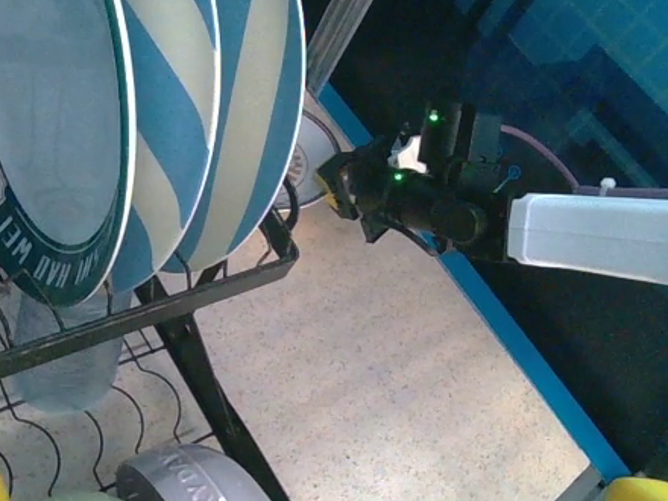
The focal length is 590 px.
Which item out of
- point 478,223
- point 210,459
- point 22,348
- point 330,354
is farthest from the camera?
point 330,354

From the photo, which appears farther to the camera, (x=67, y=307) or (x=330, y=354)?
(x=330, y=354)

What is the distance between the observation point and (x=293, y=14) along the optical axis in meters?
0.250

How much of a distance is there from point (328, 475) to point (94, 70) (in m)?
0.420

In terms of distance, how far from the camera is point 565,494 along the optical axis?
2.188 ft

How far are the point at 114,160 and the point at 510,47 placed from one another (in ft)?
2.007

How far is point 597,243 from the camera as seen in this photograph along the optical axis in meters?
0.435

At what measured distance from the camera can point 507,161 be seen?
2.540ft

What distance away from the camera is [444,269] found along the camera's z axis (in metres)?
0.794

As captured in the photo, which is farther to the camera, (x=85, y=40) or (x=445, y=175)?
(x=445, y=175)

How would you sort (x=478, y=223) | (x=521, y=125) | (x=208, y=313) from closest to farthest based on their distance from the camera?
(x=478, y=223), (x=208, y=313), (x=521, y=125)

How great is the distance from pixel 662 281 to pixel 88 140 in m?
0.361

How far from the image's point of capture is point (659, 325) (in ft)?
2.244

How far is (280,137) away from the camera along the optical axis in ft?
0.870

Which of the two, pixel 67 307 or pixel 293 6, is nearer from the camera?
pixel 293 6

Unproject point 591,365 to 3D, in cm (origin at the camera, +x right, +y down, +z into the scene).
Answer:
(32.1, 14.4, 75.2)

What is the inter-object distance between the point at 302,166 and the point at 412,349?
0.269 metres

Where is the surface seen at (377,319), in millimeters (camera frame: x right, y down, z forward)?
(50, 81, 690)

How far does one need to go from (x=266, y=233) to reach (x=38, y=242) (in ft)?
0.416

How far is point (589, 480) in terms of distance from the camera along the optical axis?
69.8 cm

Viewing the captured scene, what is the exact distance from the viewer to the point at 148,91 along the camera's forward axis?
0.833ft

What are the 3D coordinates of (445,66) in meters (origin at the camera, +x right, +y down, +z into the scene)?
(0.146, -0.243, 0.809)

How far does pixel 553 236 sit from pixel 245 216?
0.275m
